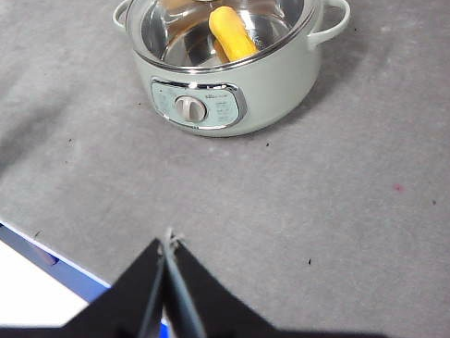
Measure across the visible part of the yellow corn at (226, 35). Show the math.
Physical size ≈ 4.0 cm
Opposite edges: (217, 41), (244, 26)
Size in pixels = sqrt((244 - 217)^2 + (41 - 26)^2) = 31 px
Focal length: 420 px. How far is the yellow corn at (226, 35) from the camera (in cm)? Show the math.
Distance = focal length * physical size / size in pixels = 420 * 4.0 / 31 = 54.2 cm
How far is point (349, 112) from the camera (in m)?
0.533
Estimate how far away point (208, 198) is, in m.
0.516
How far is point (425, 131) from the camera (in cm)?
49.2
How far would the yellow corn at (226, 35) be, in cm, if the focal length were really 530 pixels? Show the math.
Distance = focal length * physical size / size in pixels = 530 * 4.0 / 31 = 68.4 cm
